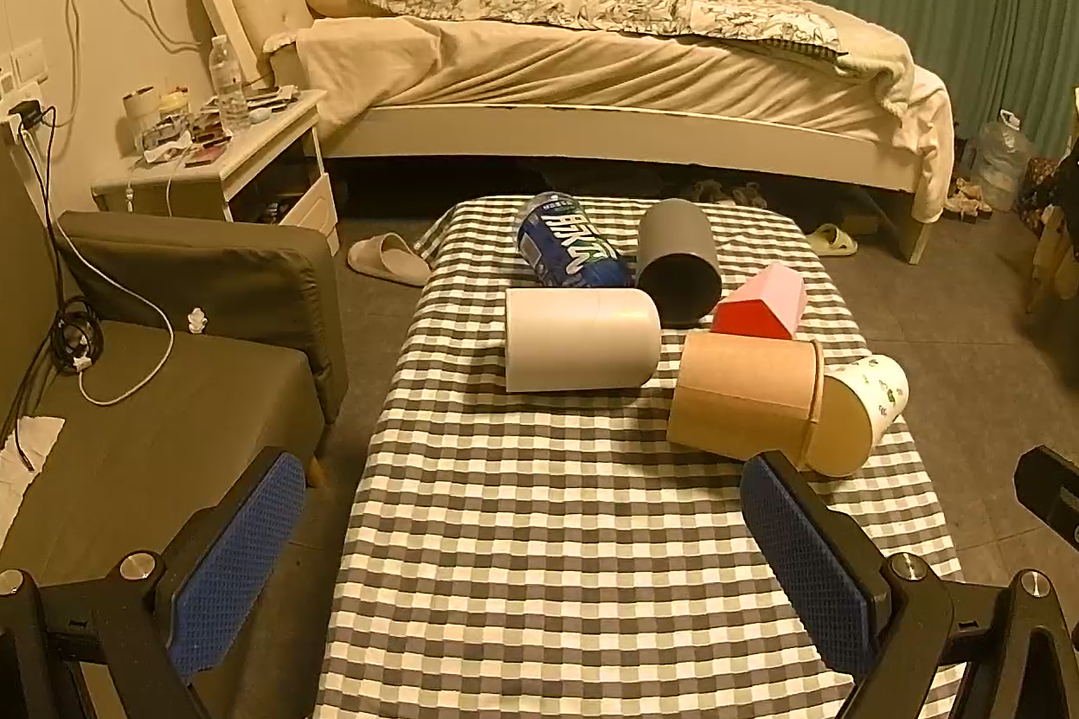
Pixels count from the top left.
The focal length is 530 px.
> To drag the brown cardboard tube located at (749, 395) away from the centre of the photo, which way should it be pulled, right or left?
right
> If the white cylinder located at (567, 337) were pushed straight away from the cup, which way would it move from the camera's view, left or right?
left
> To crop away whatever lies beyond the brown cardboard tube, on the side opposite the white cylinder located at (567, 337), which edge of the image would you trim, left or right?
right
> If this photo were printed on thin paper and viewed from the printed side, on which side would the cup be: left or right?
right
